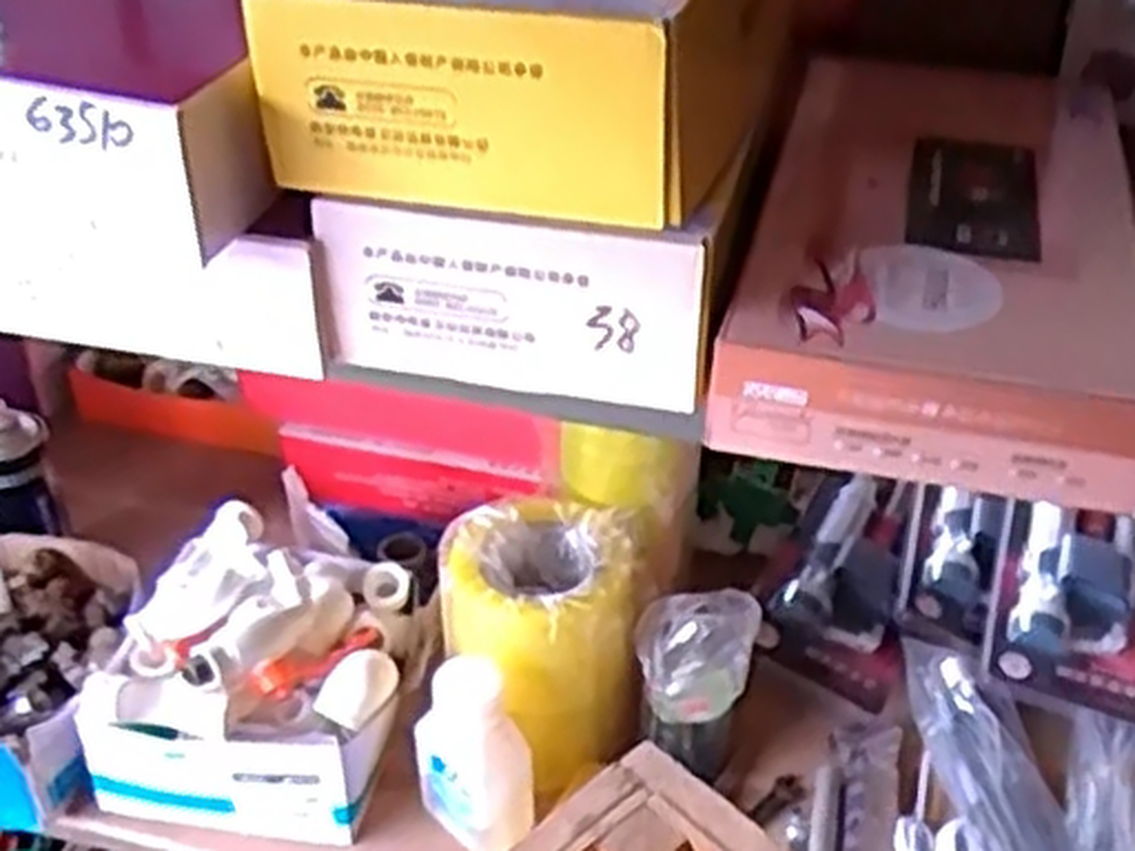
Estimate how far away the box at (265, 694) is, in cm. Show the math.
Edge pixels: (239, 501), (136, 818)
Real size ≈ 24.9 cm
Apparent size = sqrt((239 - 136)^2 + (818 - 501)^2) = 333 px
Focal length ≈ 1310 px
Distance = focal length * real size / apparent size = 1310 * 24.9 / 333 = 98.0 cm
